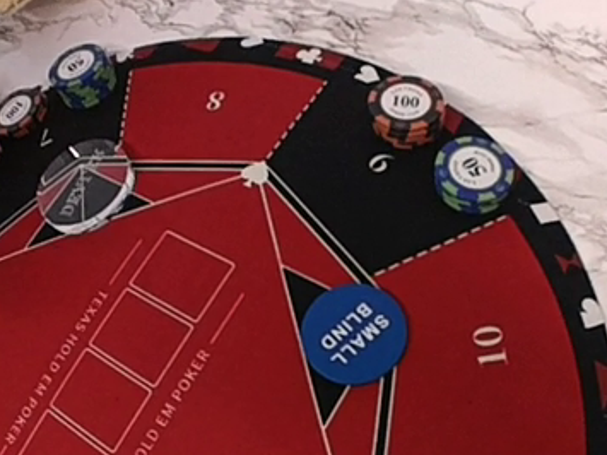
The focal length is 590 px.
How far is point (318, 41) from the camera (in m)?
0.352
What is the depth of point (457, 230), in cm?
28.9
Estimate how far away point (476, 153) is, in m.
0.290
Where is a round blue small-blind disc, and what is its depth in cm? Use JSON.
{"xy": [356, 324], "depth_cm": 27.0}
